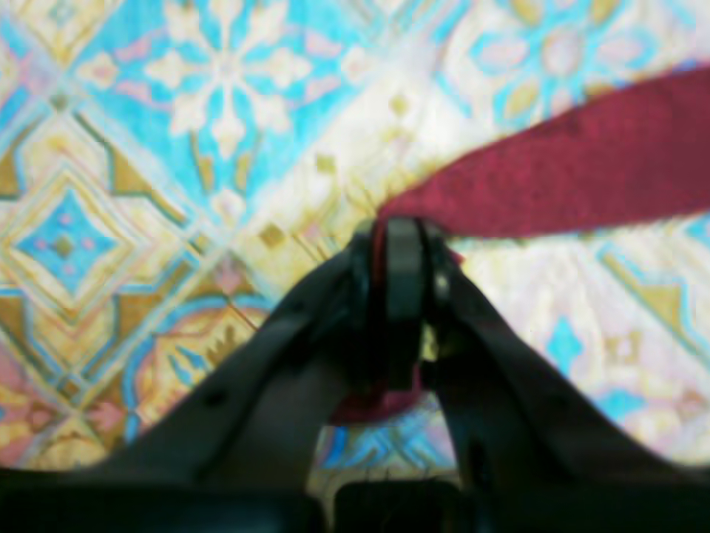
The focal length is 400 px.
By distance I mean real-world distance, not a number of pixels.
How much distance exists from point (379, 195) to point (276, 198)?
38 mm

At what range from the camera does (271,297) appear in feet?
0.509

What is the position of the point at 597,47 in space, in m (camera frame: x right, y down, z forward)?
(0.089, -0.080, 0.138)

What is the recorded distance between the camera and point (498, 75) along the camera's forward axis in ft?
0.469

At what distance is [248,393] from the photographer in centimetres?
6.5

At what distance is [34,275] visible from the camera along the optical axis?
0.544ft

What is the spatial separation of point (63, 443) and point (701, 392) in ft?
0.796

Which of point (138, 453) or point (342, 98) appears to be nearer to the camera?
point (138, 453)

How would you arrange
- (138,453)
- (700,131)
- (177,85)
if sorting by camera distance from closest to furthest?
1. (138,453)
2. (700,131)
3. (177,85)

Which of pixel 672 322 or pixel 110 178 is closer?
pixel 672 322

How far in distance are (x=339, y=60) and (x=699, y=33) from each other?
0.434 ft

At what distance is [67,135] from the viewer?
16.3cm

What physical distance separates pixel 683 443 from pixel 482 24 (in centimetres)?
17.3

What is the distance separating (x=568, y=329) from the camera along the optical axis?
0.463ft

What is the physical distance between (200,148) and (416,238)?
10.0 cm

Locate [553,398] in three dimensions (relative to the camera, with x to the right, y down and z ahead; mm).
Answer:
(31, 21, 60)

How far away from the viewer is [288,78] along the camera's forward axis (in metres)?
0.152

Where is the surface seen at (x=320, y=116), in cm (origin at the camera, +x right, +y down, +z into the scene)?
(-1.2, -5.5, 15.1)

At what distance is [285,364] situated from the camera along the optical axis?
0.237ft

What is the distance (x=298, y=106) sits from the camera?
15.2cm

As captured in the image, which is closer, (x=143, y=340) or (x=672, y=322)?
(x=672, y=322)

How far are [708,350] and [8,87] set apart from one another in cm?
28.1

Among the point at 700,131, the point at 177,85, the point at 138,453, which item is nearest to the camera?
the point at 138,453
